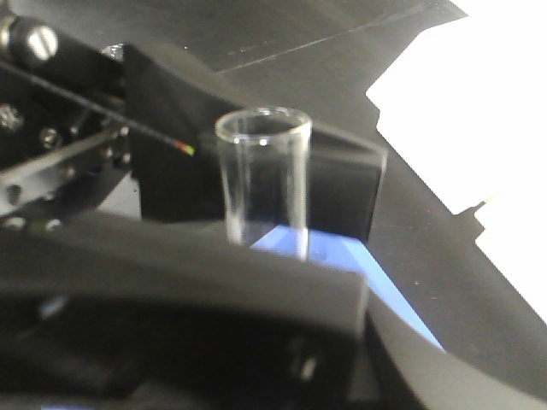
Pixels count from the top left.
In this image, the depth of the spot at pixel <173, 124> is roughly 139 mm.
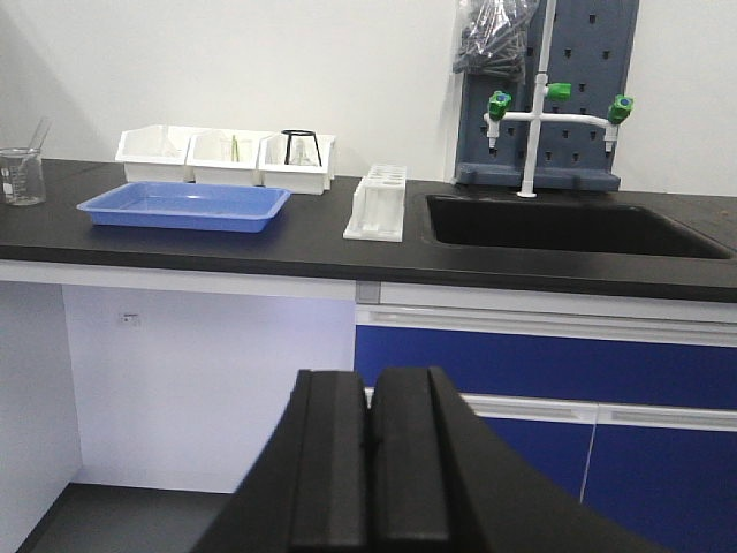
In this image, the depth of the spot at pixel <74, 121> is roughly 1540 mm.
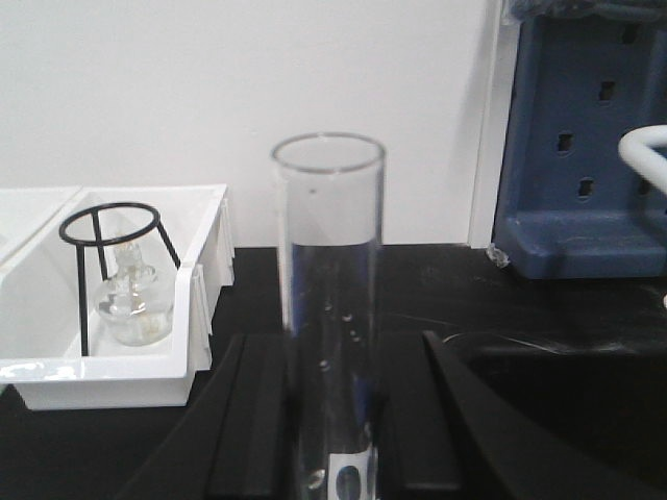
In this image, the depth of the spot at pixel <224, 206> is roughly 546 mm.
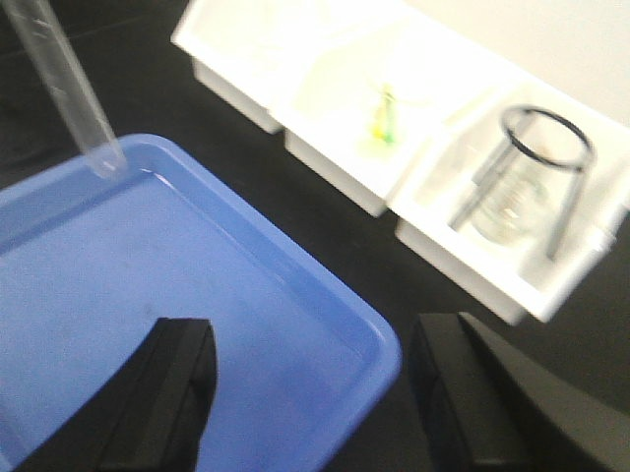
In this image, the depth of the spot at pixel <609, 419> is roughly 71 mm.
